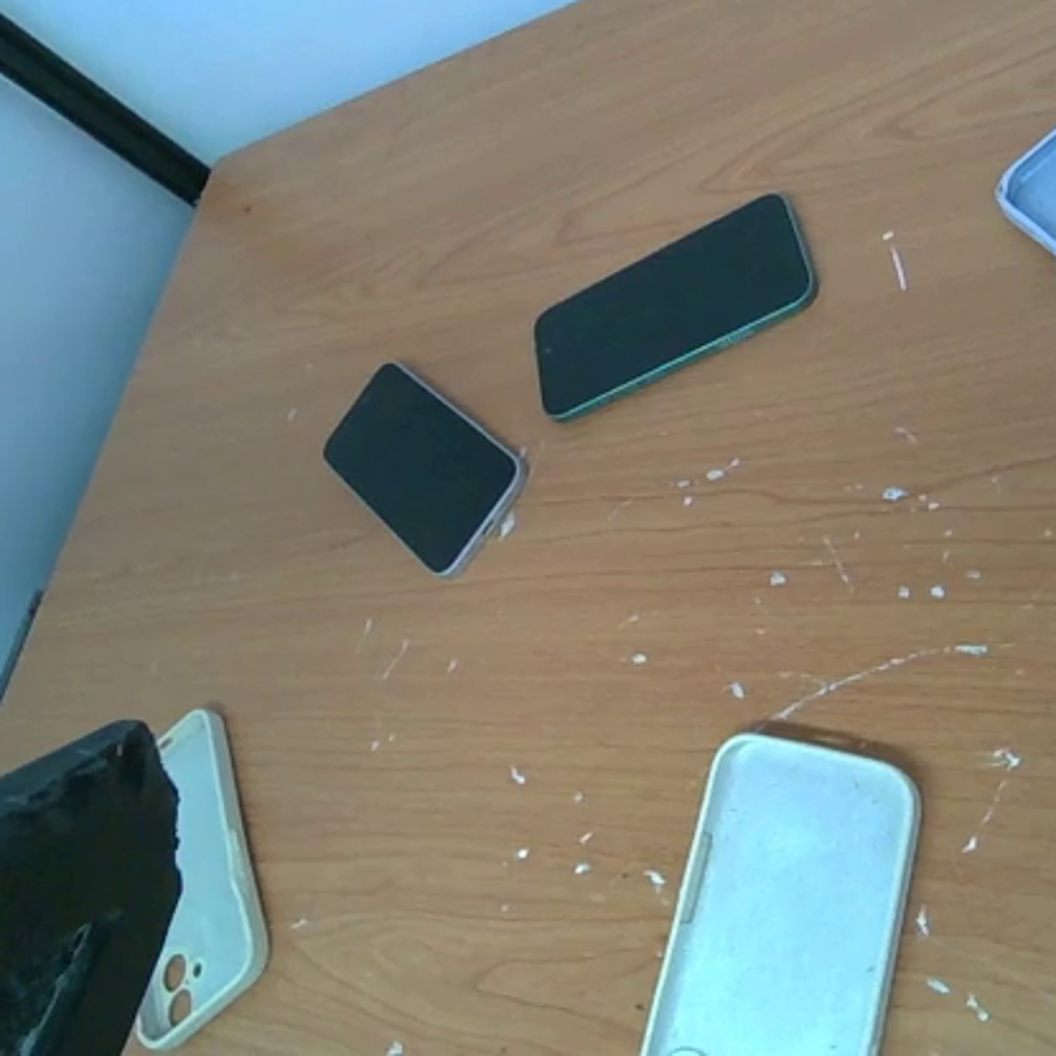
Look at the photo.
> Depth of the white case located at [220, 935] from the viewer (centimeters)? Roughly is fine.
The camera is 47 cm from the white case located at [220, 935].
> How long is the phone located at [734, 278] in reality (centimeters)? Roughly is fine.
Around 15 cm long.
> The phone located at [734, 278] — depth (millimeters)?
About 467 mm from the camera.
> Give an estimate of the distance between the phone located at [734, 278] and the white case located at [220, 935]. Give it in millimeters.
It's about 395 mm.
